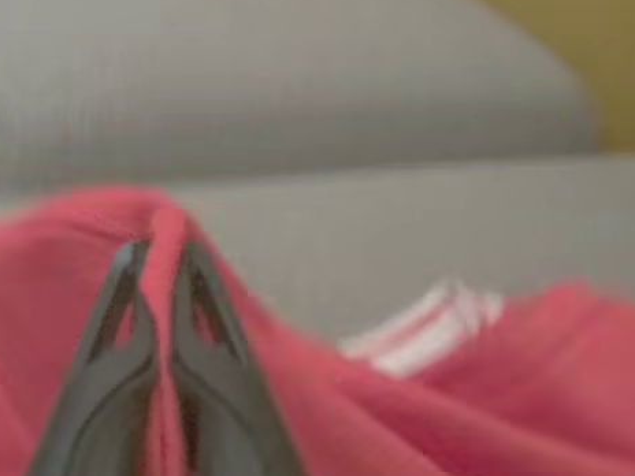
the point at 378,292 range from camera = 26.5 centimeters.
the point at 409,345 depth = 23.5 centimeters.
the point at 420,304 camera range = 26.1 centimeters.
camera range to the point at 81,106 = 40.6 centimeters.
line length the point at 81,106 to the point at 439,268 = 24.8 centimeters.
the point at 439,268 or the point at 60,49 in front = The point at 439,268.
the point at 378,292 / the point at 60,49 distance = 29.4 centimeters.
the point at 589,259 distance to camera = 32.4 centimeters.
